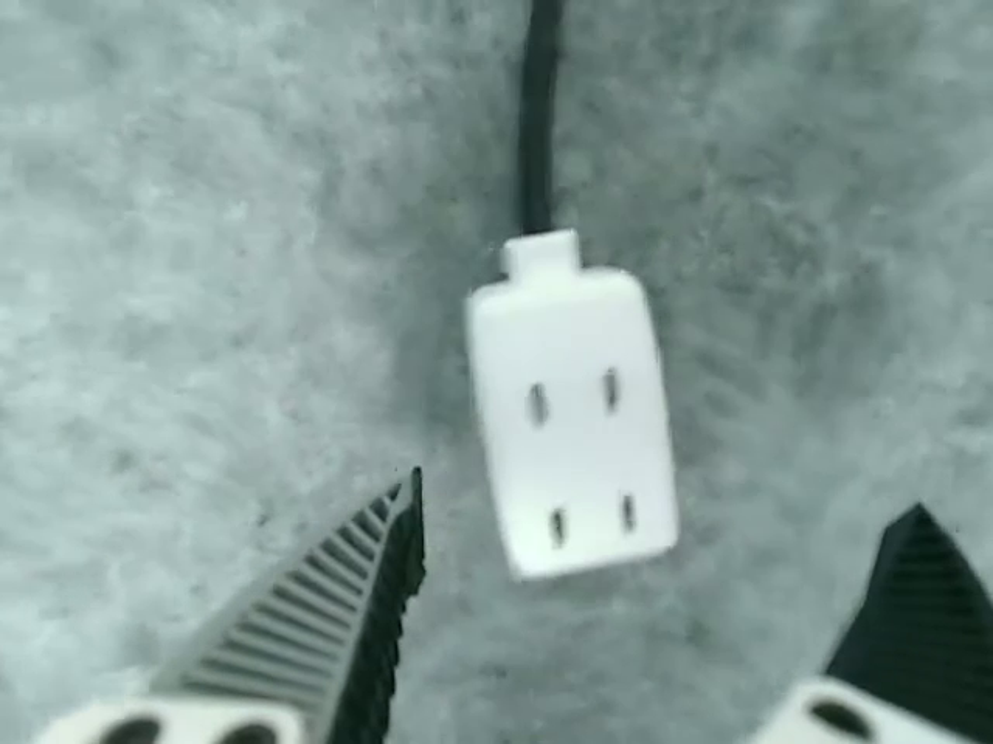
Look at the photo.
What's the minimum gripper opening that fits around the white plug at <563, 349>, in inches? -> 1.2
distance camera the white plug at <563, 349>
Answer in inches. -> 4.3
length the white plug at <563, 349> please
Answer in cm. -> 5.6
